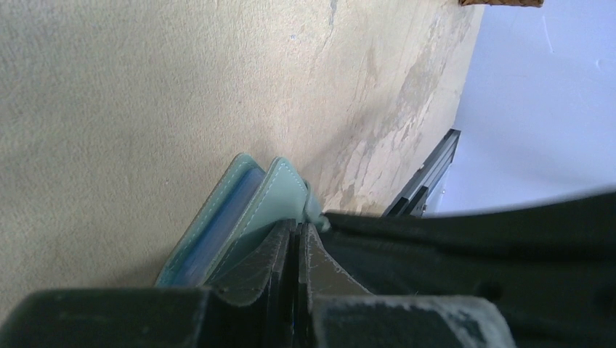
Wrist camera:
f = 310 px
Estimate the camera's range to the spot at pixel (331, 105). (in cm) 19.6 cm.
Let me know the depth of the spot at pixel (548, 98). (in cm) 52.3 cm.
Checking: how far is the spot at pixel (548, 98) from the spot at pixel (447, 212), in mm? 318 mm.
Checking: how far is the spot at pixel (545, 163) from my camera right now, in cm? 57.1 cm.
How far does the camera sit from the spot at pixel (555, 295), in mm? 105 mm.
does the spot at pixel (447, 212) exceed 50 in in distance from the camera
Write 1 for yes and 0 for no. 0
